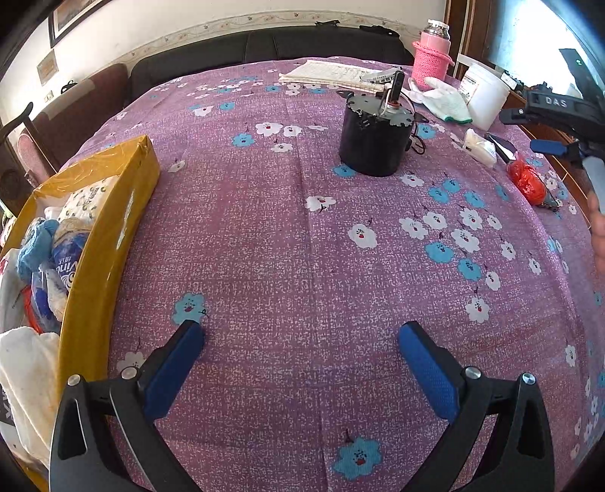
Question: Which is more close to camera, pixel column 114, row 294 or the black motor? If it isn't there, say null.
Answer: pixel column 114, row 294

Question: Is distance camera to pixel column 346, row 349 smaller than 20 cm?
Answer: yes

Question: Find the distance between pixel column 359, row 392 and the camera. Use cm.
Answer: 9.5 cm

